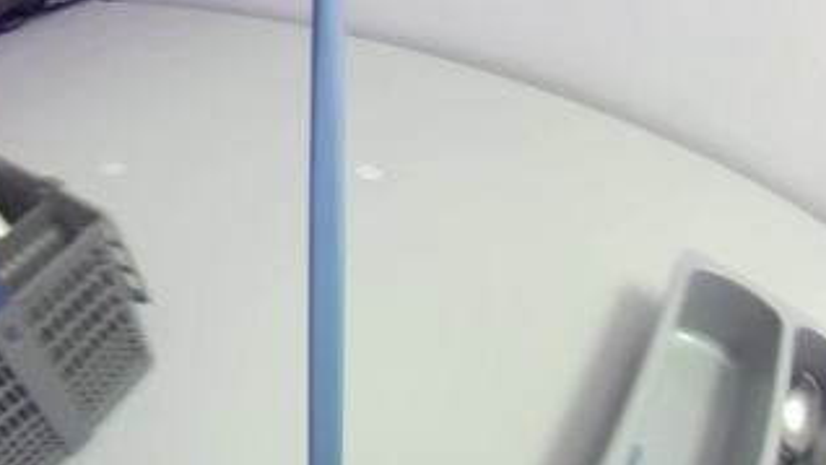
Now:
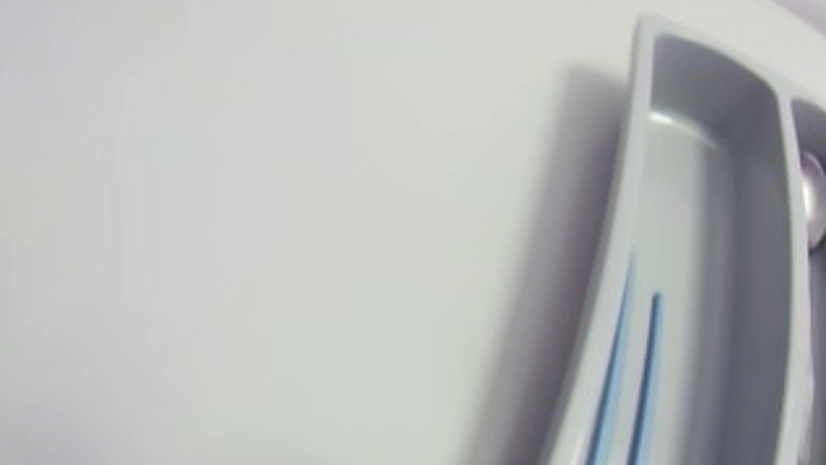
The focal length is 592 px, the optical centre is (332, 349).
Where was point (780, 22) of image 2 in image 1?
[824, 248]
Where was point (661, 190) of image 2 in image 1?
[676, 401]
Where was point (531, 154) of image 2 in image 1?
[579, 361]
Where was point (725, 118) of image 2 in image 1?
[743, 340]
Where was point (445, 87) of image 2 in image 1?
[523, 297]
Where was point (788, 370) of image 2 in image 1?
out of view
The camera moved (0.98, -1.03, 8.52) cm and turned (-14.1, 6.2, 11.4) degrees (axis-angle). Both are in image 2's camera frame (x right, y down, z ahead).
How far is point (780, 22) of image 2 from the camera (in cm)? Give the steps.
In image 1: (824, 248)
Lens distortion: too large to triangulate
Depth ~ 34.9 cm
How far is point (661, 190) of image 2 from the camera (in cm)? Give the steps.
In image 1: (676, 401)
Lens distortion: too large to triangulate
Depth ~ 26.2 cm
